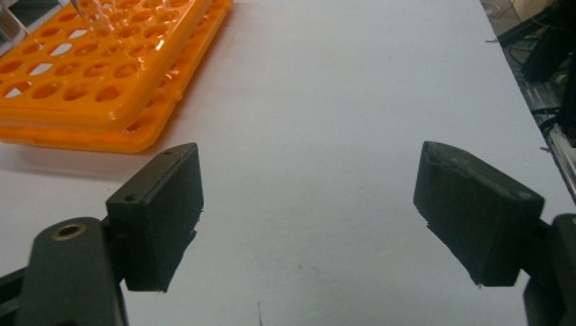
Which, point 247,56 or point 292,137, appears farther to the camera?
point 247,56

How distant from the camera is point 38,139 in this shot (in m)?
0.197

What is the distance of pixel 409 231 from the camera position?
0.159 metres

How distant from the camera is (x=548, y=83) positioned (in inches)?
44.32

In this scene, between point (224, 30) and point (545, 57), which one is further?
point (545, 57)

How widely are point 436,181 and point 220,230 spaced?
12.1 cm

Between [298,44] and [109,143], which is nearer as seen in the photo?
[109,143]

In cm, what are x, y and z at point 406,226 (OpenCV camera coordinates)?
(6.5, 3.4, 16.0)

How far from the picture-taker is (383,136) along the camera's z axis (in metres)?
0.199

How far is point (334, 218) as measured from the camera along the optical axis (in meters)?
0.167

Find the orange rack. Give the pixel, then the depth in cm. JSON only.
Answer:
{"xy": [102, 75], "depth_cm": 19.1}

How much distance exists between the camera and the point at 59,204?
0.189 m

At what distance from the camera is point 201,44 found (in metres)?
0.253

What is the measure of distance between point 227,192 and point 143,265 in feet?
0.371

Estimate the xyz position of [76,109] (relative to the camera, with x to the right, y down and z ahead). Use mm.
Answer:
(-122, -32, 170)

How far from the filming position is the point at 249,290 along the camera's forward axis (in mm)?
147

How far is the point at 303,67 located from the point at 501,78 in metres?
0.154

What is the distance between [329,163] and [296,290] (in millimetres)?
80
